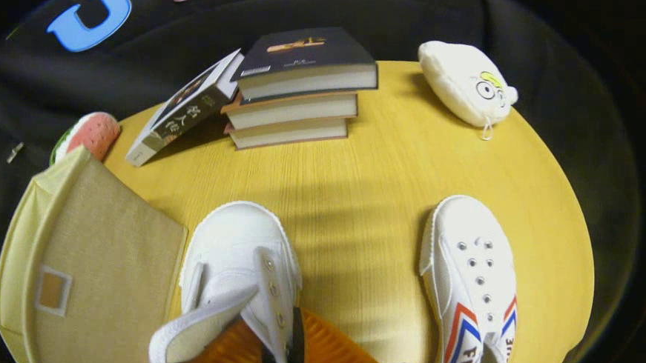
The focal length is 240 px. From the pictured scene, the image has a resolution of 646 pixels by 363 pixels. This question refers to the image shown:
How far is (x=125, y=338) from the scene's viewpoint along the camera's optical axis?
0.118 metres

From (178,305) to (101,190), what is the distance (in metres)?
0.169

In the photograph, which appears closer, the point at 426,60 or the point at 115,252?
the point at 115,252

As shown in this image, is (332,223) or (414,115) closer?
(332,223)

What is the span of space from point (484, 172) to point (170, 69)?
0.788m

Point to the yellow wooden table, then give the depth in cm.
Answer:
(362, 185), 28.8 cm

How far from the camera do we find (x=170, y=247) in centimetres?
22.3

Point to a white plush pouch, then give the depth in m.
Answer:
(466,84), 0.287 m

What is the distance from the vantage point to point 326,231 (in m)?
0.254

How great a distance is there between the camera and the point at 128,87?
0.532 meters

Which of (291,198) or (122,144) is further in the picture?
(122,144)

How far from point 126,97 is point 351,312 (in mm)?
882

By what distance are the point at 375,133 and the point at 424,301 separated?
10.20 inches

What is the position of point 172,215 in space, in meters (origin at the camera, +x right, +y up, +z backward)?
(-0.212, -0.049, -0.294)

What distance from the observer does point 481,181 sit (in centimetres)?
27.1

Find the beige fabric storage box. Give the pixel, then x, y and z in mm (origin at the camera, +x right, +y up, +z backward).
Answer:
(95,288), at (-179, -90, -109)

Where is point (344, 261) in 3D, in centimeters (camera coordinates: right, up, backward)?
(2.3, -9.1, -23.0)

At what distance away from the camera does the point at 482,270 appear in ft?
0.518

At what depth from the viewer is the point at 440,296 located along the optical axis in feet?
0.528

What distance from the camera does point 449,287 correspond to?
15.8cm

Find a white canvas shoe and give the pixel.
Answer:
(239, 258)
